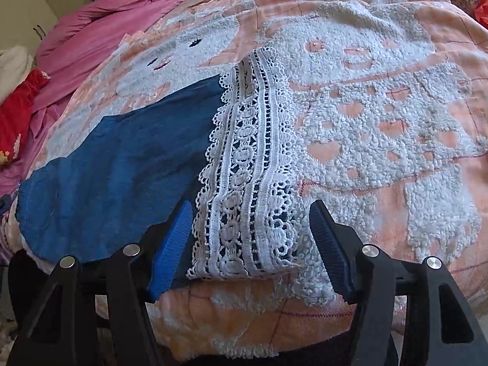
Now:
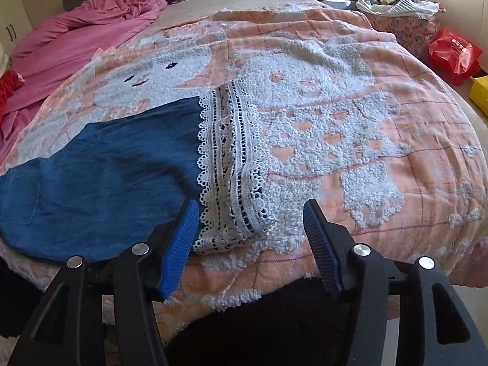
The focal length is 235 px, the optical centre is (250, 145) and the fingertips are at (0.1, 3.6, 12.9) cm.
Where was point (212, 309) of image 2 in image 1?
[220, 354]
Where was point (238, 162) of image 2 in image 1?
[259, 167]
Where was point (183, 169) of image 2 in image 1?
[195, 166]
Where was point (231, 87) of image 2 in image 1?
[254, 59]
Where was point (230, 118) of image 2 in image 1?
[253, 98]
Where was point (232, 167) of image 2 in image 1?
[249, 171]
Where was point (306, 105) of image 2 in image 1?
[355, 81]
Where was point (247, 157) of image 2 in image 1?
[271, 159]
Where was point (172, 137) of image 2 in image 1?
[189, 126]
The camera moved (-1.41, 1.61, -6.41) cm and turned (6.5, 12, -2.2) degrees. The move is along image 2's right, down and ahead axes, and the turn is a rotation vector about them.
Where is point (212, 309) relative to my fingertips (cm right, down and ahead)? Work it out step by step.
Same point in image 1: (220, 354)
Lens distortion: too large to triangulate
Depth by eye ≈ 14.5 cm
Right of the camera ≈ -2.9 cm
Down from the camera ≈ 12.5 cm
Offset = (right, down, depth) - fingertips = (-2.9, 12.5, 14.5) - (0.1, 3.6, 12.9) = (-3.0, 8.9, 1.6) cm
Is that point where the fingertips would close? no
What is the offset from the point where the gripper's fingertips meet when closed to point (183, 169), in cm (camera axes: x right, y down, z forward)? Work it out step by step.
Same point in image 1: (195, 166)
Lens distortion: small
Corrected for the turn = (195, 166) rotated by (-6.5, -12, 2.2) degrees = (137, 193)
Shift in x = 137 - 183 = -46 px
Pixels from centre = 137 - 250 = -113 px
Depth = (focal length * move right - pixels from centre * move ahead) / shift = (235 * (-1.41) - (-113) * (-6.41)) / (-46) = (-331.35 - 724.33) / (-46) = -1055.68 / (-46) = 22.9 cm
Right of the camera ≈ -6.7 cm
Down from the camera ≈ 2.4 cm
Offset = (right, down, depth) - fingertips = (-6.7, 2.4, 22.9) - (0.1, 3.6, 12.9) = (-6.8, -1.2, 10.0) cm
Is that point where the fingertips would close? no
